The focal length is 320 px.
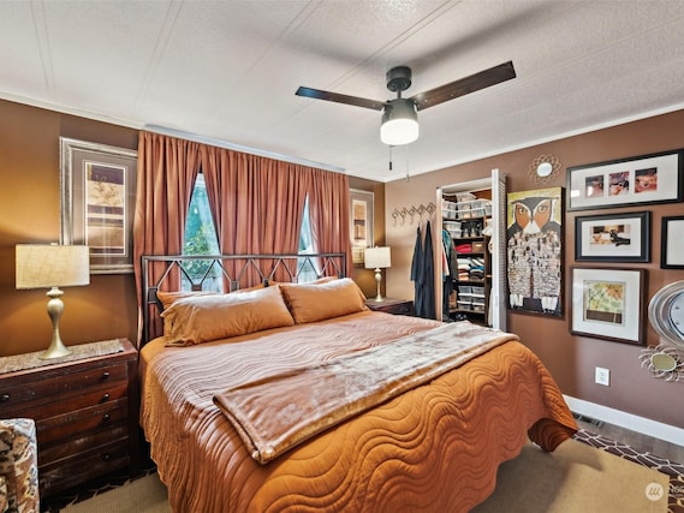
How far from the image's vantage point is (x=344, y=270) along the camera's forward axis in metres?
3.89

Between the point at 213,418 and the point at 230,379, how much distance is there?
0.38m

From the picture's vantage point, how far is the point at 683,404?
2.28 metres

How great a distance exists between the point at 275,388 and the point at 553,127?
9.81 feet

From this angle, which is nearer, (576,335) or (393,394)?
(393,394)

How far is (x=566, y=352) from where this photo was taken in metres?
2.87

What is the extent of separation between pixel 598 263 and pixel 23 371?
4087mm

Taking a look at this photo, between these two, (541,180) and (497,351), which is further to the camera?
(541,180)

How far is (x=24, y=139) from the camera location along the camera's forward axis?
220 centimetres

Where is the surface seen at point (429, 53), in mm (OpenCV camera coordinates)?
(464, -1072, 1672)

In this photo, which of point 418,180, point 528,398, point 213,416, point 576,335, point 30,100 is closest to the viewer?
point 213,416

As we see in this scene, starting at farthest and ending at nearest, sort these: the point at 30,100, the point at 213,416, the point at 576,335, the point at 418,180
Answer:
the point at 418,180 > the point at 576,335 > the point at 30,100 > the point at 213,416

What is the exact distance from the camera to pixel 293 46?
163cm

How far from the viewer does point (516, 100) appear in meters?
2.19

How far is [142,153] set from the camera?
2584 millimetres

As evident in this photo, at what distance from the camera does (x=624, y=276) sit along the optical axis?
253 cm

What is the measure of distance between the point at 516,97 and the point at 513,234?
1.42m

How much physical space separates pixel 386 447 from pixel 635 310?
260 cm

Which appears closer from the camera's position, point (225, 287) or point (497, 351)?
point (497, 351)

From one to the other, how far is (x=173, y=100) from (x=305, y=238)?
6.22 feet

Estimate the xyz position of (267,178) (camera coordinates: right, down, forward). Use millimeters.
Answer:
(-762, -802, 3296)

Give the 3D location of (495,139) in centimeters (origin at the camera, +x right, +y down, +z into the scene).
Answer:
(145, -109, 296)

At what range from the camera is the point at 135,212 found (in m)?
2.56
